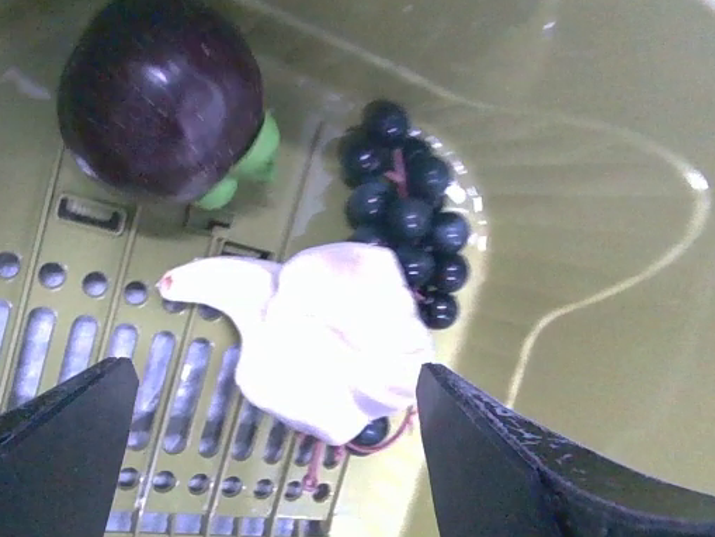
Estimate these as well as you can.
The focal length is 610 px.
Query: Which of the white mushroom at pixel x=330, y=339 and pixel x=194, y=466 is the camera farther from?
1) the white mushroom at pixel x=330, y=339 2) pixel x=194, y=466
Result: 2)
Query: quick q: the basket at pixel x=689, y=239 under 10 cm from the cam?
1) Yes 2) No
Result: 2)
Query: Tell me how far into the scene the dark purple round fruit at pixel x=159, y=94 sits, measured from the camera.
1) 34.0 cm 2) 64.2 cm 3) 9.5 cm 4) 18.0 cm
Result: 4)
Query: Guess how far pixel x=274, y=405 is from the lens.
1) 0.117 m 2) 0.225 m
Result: 2)
